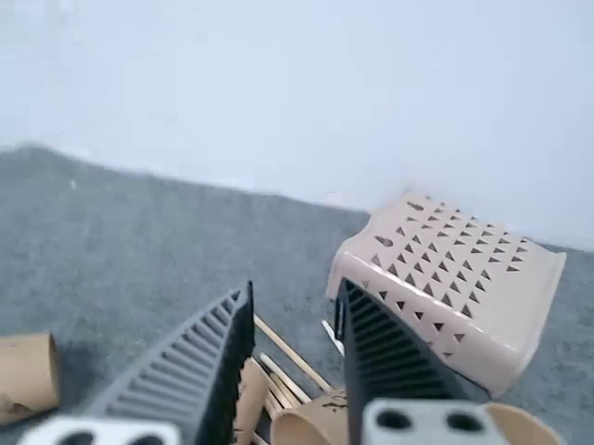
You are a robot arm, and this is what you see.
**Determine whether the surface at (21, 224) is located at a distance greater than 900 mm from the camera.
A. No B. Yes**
A

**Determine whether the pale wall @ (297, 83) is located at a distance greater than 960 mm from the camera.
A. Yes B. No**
B

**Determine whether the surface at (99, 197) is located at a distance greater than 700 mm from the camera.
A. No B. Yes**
A

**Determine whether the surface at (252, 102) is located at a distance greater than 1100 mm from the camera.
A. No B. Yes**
A

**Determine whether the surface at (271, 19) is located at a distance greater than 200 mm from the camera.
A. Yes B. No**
A

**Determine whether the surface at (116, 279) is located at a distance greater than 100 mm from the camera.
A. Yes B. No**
A

